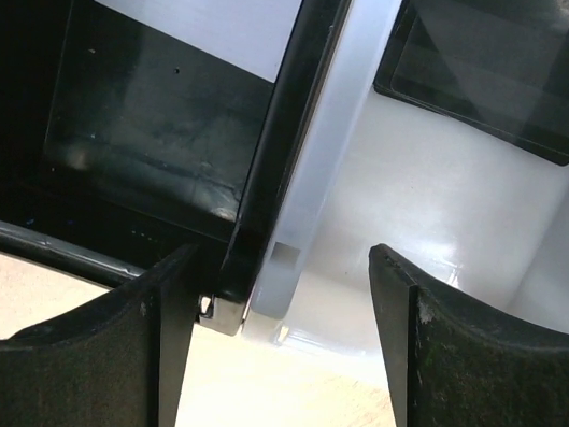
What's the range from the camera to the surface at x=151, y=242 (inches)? It's roughly 7 inches from the lens.
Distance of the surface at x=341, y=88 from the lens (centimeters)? Its depth is about 10 centimeters.
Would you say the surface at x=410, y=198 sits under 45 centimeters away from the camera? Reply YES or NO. YES
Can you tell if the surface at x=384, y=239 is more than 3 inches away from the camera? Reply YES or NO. YES
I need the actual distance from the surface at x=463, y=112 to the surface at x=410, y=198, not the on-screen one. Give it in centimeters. Close to 4 centimeters.
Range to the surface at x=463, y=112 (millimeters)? Roughly 168 millimeters from the viewpoint.
